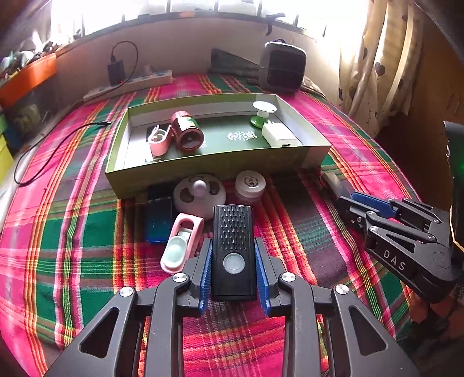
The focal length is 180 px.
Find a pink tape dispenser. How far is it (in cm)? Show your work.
Location: (182, 242)
Edges: (168, 239), (195, 249)
Span in pixels = √((195 - 168)² + (249 - 239)²) = 29 px
True span ≈ 2.0 cm
Distance from the camera = focal length · true span / span in pixels = 180 · 2.0 / 29 = 12.4 cm
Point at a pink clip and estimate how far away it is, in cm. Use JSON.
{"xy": [160, 138], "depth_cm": 19.5}
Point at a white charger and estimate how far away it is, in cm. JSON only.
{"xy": [276, 134], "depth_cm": 20.7}
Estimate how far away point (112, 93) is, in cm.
32.9
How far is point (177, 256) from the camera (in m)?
0.108
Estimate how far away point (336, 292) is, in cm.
6.2
